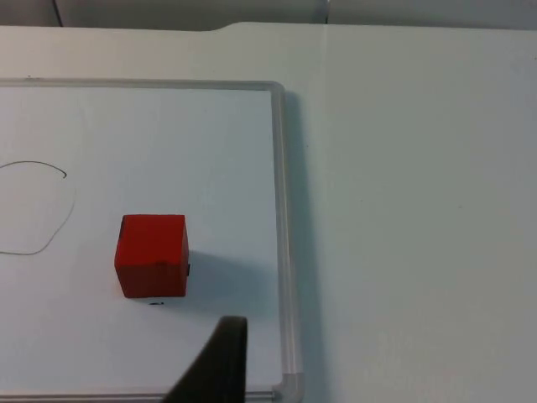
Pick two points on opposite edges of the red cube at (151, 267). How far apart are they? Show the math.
True size ≈ 6.6 cm
Edge pixels: (151, 215), (151, 296)
Size in the image = 296 - 215 = 81 px
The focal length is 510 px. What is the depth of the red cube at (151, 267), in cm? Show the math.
Distance = focal length * true size / size in the image = 510 * 6.6 / 81 = 41.6 cm
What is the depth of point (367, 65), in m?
0.67
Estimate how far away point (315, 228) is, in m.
0.48
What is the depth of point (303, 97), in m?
0.62
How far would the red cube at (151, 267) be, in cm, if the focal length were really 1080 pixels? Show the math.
Distance = focal length * true size / size in the image = 1080 * 6.6 / 81 = 88.0 cm
